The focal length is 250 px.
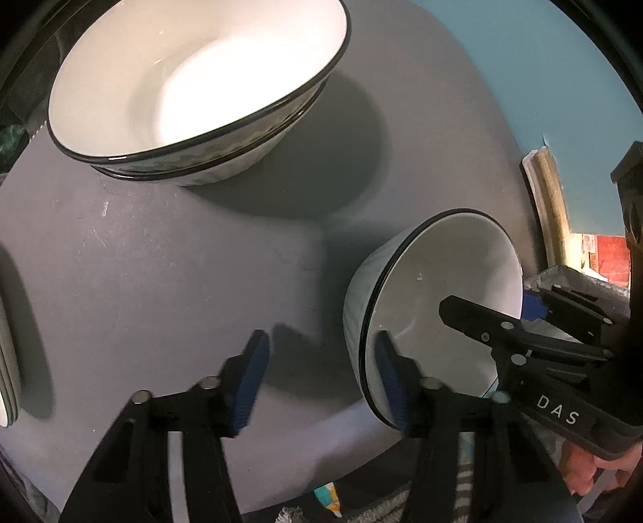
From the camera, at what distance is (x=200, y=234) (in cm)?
12.3

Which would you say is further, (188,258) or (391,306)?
(391,306)

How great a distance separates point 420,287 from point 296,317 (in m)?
0.079

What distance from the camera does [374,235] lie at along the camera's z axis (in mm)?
148

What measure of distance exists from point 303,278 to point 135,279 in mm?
101

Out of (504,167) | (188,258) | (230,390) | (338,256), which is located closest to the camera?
(230,390)

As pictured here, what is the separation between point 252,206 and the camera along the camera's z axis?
5.05 inches

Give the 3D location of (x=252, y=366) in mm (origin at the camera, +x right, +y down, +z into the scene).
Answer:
(-27, 38, 92)

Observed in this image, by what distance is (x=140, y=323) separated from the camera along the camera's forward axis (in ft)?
0.381

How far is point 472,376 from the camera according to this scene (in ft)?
0.383

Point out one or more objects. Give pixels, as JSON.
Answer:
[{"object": "small white bowl", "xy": [438, 298]}]

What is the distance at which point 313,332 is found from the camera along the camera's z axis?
0.471 ft

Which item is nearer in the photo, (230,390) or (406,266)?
(230,390)

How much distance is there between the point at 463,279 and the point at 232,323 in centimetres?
13.6

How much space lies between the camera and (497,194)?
17.7cm

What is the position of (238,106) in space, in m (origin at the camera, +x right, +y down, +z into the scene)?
(-0.046, -0.095, 0.113)

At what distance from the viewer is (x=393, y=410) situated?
76 mm

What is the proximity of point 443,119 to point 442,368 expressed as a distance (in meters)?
0.188
